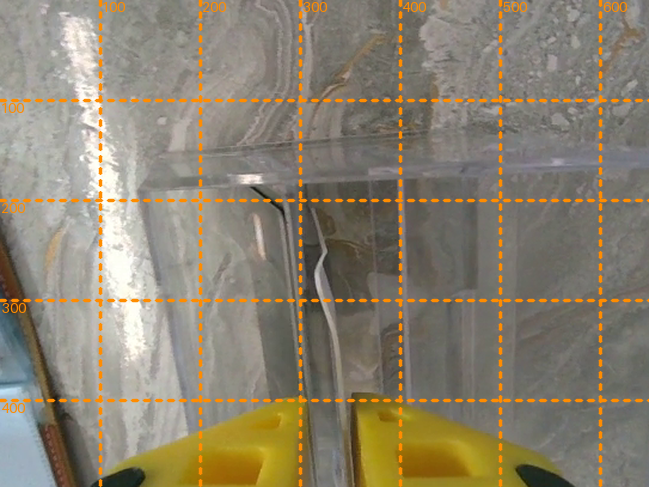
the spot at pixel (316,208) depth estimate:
5.5 in.
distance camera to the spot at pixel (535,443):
6.3 in.
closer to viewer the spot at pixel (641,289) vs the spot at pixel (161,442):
The spot at pixel (641,289).
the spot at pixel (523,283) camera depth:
5.7 in.
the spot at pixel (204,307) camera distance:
6.1 in.
